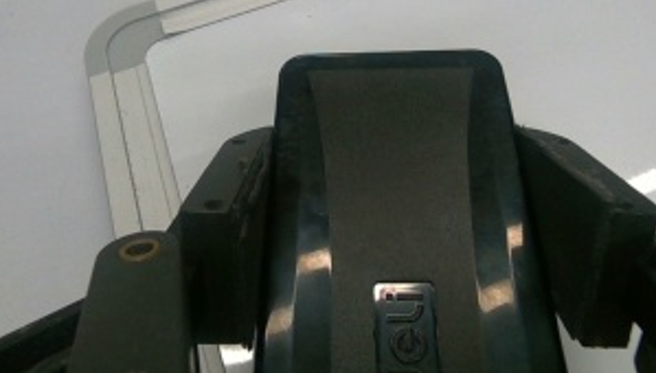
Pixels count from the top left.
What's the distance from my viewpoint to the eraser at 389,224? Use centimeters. Around 8.2 cm.
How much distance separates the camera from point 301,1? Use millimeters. Around 153 mm.
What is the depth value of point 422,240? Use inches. Around 3.2 in.
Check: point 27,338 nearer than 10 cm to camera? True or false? True.
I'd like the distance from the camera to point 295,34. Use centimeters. Around 14.9 cm.
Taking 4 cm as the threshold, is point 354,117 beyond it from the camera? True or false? True.
